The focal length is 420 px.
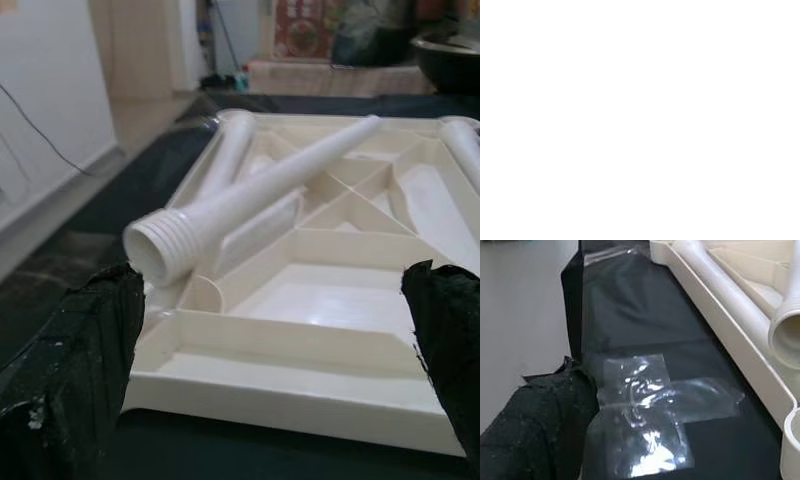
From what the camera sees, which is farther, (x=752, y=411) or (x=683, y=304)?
(x=683, y=304)

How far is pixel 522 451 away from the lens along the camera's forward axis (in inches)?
2.82

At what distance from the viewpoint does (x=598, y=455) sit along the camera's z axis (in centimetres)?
27.7

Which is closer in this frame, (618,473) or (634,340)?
(618,473)

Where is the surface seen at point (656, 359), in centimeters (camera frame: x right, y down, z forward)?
(1.5, -0.1, 38.0)

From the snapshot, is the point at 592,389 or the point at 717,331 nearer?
the point at 592,389

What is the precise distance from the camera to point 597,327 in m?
0.445

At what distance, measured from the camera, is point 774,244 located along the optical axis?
0.597 m

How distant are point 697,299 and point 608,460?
24.9 centimetres

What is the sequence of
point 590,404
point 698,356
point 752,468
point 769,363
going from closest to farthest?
point 590,404
point 752,468
point 769,363
point 698,356

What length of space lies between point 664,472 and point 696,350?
6.32 inches

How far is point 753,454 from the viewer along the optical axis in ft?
0.855

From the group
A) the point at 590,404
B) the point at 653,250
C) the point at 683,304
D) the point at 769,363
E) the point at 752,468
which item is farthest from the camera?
the point at 653,250

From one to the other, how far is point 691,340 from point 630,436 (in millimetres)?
148

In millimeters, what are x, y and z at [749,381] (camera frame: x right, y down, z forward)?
(87, 18, 324)

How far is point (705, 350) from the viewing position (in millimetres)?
388

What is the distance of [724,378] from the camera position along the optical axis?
1.132ft

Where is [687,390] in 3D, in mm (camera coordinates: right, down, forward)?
(38, 24, 334)

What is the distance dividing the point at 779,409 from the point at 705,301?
0.612ft

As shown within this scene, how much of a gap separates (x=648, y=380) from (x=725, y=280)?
0.545 ft

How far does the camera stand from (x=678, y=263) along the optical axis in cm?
54.3

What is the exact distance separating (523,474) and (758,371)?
259 millimetres

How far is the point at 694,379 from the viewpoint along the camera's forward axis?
347 mm
